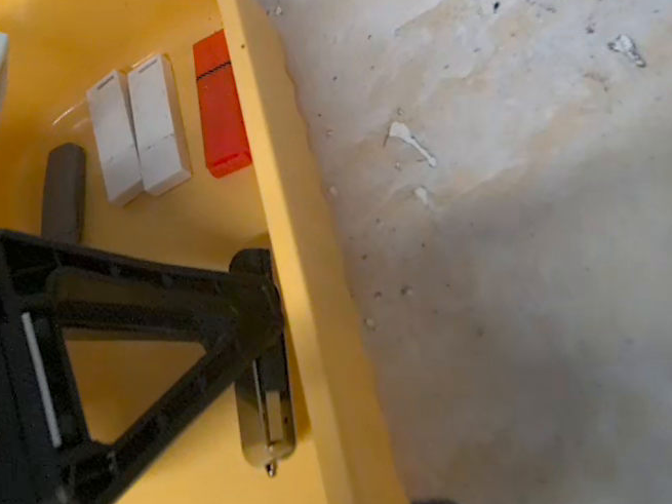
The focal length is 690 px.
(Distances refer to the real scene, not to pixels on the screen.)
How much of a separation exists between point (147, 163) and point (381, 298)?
10.2cm

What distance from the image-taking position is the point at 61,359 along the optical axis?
5.22 inches

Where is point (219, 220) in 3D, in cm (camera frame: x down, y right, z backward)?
(-1.1, -4.2, -23.8)

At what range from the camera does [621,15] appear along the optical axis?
0.205m

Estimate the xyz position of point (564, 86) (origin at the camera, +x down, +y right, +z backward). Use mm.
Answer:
(-45, 63, -206)

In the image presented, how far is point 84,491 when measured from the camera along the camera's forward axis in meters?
0.136

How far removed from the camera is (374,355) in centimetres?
20.8

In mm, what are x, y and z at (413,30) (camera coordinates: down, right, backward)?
(-70, 25, -230)

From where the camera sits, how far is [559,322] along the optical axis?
0.192m

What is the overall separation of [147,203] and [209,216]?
0.100 ft

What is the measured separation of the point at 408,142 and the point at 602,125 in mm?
53

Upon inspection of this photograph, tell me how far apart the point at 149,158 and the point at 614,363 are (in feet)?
0.527

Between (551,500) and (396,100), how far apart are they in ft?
0.368

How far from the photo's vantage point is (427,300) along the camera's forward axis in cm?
20.7

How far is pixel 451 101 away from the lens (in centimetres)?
21.8

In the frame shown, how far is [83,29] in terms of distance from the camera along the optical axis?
0.837 feet

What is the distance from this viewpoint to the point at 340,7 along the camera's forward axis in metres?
0.244
